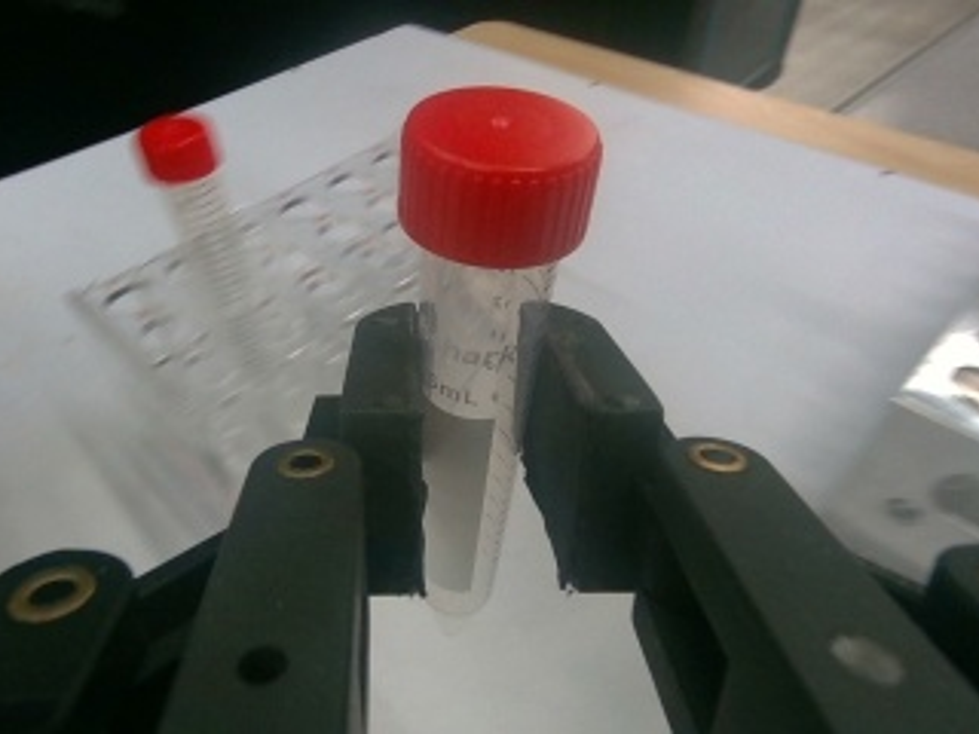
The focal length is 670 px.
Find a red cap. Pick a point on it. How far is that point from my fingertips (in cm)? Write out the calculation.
Where the fingertips would meet: pixel (477, 405), depth ≈ 11.2 cm
Red cap: pixel (500, 172), depth ≈ 5.8 cm
Forward = object depth - fingertip depth = 5.8 - 11.2 = -5.4 cm
Right of the fingertips ≈ -0.2 cm
Down from the fingertips ≈ -2.3 cm
Straight-line distance = sqrt(forward^2 + right^2 + down^2) = sqrt((-5.4)^2 + (-0.2)^2 + (-2.3)^2) = 5.9 cm
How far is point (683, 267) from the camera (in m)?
0.325
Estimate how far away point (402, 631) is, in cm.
20.7
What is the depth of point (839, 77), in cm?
205.1
